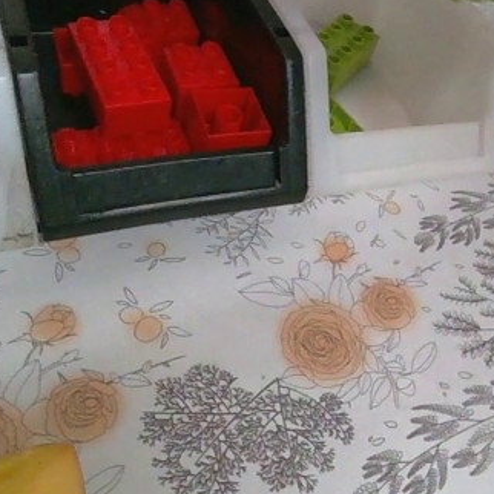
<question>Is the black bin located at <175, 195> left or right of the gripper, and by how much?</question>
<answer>5.2 centimetres to the left.</answer>
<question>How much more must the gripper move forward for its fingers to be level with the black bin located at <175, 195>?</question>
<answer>17.6 centimetres.</answer>
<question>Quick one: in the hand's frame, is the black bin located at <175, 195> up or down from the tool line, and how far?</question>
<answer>2.0 centimetres down.</answer>
